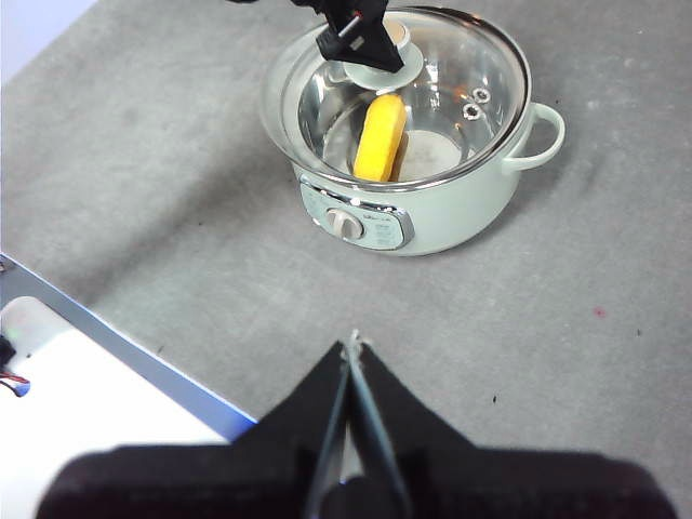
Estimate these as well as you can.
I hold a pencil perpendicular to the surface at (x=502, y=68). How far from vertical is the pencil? about 57°
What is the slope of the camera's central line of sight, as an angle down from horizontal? about 61°
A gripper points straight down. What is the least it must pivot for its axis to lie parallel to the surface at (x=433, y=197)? about 4°
